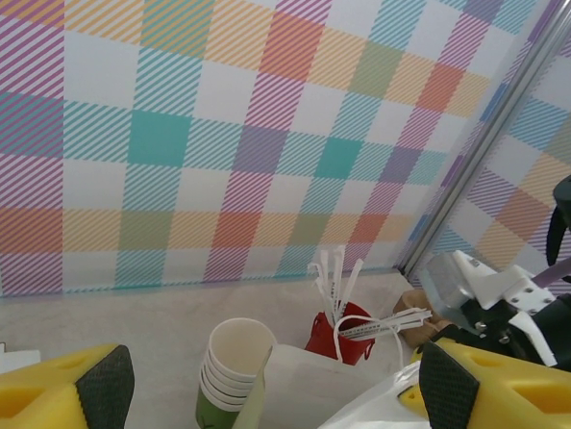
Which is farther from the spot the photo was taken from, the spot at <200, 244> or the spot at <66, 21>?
the spot at <200, 244>
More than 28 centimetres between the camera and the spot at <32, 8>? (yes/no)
yes
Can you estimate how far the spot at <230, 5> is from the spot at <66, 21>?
about 20.7 centimetres
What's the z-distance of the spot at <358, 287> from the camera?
about 93.4 centimetres
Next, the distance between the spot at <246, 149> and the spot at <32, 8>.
about 34.6 centimetres
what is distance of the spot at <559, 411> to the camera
about 6.9 centimetres
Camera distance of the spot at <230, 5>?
about 51.5 centimetres
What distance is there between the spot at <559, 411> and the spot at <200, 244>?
about 70.1 centimetres
